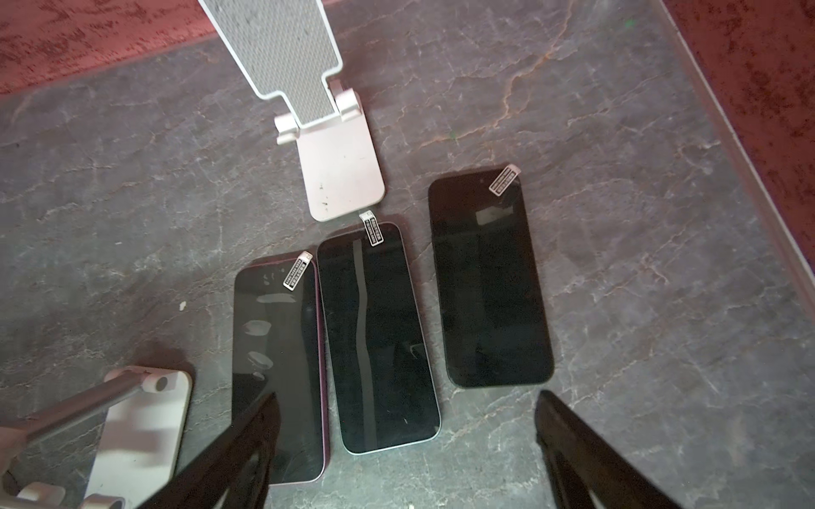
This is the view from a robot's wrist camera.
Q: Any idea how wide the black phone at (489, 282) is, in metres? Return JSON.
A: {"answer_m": 0.072}
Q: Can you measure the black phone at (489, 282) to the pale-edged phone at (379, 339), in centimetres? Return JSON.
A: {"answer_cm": 8.9}
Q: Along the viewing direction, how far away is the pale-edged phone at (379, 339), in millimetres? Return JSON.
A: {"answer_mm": 209}
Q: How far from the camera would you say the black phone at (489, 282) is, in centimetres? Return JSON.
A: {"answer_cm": 21.0}
